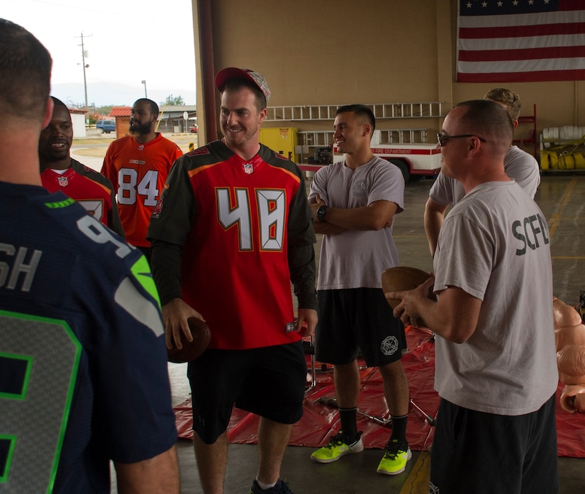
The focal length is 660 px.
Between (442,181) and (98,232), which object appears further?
(442,181)

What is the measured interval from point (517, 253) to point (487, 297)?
0.19 meters

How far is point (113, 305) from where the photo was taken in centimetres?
120

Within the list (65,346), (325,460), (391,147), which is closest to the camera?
(65,346)

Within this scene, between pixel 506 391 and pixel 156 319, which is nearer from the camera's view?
pixel 156 319

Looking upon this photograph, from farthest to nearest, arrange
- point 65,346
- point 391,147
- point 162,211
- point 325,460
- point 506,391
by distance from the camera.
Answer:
1. point 391,147
2. point 325,460
3. point 162,211
4. point 506,391
5. point 65,346

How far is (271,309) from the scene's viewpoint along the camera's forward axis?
126 inches

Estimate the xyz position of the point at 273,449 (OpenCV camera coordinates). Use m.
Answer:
(-0.10, 1.03, 3.37)

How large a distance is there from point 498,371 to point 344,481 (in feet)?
5.95

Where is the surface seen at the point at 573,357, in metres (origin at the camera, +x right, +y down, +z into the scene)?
(1.99, 0.78, 4.67)

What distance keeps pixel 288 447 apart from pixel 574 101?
65.2ft

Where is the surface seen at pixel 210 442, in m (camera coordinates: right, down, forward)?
(-0.38, 0.92, 3.10)

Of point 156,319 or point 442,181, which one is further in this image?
point 442,181

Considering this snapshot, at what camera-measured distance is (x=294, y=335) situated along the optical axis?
10.7 ft

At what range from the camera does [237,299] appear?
311cm

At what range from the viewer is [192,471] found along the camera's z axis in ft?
13.4

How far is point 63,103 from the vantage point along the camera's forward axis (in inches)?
177

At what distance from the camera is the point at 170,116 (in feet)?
109

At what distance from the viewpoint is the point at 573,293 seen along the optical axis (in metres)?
7.77

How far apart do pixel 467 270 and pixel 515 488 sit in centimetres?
82

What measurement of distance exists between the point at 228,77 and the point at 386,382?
2.03 m

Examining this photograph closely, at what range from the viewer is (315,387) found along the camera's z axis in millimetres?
5418

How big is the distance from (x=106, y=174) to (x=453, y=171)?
491 centimetres
